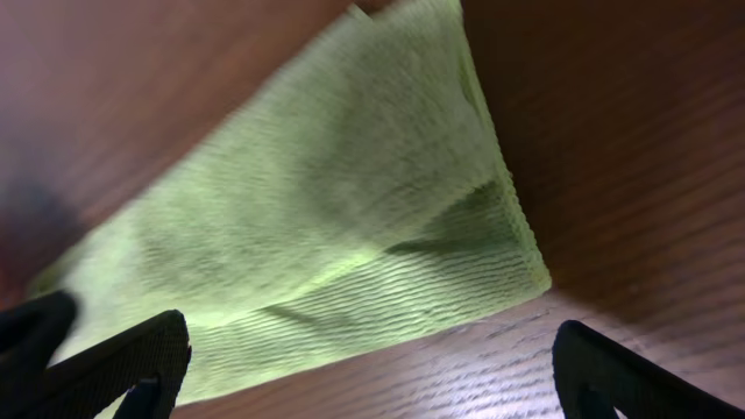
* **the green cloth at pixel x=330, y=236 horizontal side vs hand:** Left.
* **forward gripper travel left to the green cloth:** 6.4 cm.
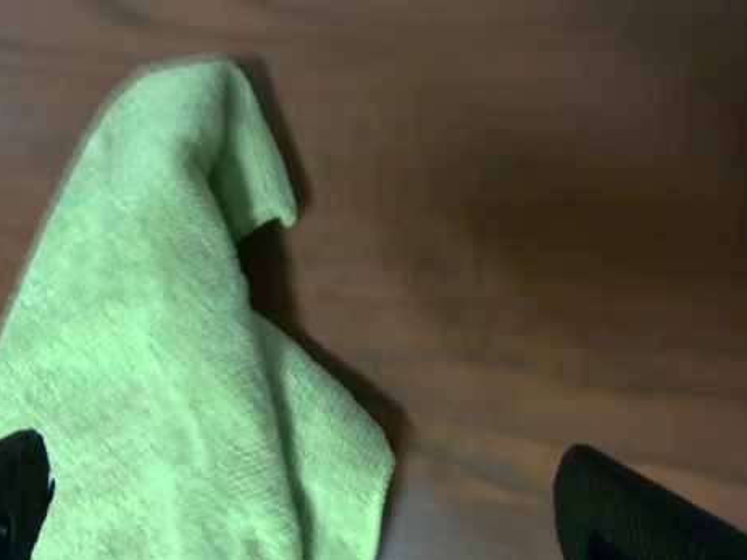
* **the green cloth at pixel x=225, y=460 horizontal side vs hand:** Left.
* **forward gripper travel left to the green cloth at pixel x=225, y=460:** 9.2 cm.
